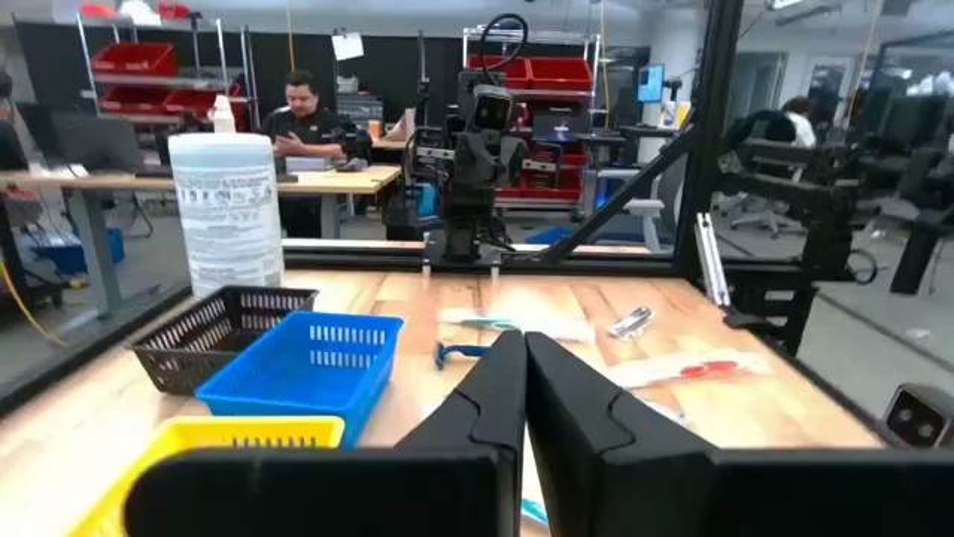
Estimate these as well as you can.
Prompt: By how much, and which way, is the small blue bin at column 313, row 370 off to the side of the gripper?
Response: Left 17.3 centimetres

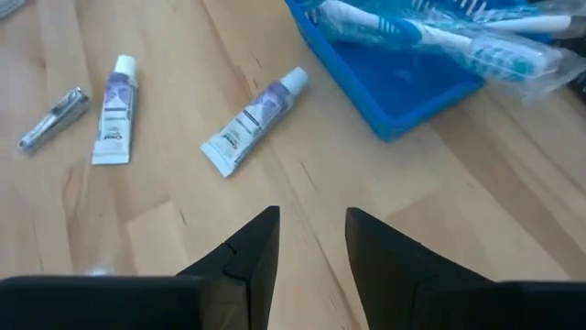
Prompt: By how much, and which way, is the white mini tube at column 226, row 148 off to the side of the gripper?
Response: Left 6.1 centimetres

